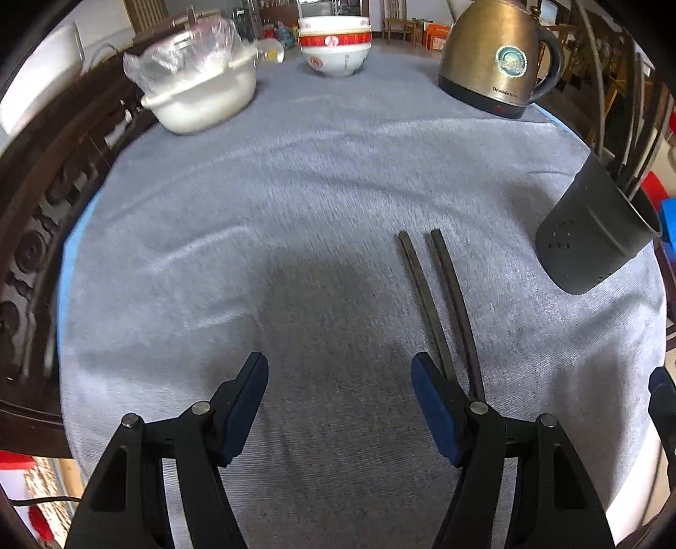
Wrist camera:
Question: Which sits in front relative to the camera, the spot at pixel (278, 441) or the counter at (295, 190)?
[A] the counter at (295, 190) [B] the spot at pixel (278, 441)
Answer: B

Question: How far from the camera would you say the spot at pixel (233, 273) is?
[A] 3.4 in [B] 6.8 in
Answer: B

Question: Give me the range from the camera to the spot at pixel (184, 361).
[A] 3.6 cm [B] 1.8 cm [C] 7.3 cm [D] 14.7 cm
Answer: D

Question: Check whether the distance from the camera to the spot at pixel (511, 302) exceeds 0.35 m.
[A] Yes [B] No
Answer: B

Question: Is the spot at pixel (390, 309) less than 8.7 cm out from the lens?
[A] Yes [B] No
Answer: B

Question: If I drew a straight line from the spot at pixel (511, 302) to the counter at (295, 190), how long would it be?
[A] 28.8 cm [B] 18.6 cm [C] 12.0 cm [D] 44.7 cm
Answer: B

